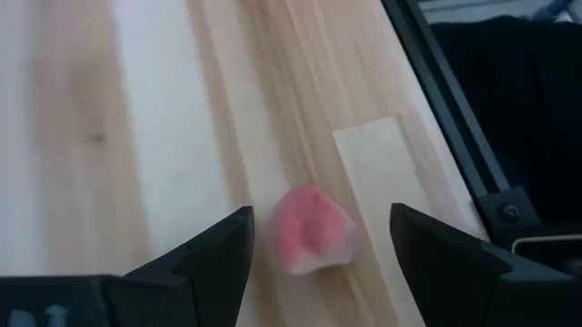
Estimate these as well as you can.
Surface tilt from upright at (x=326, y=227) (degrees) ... 81 deg
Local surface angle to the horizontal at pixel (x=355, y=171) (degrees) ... 0 deg
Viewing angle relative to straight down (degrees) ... 19 deg
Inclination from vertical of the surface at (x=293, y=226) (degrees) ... 76 deg
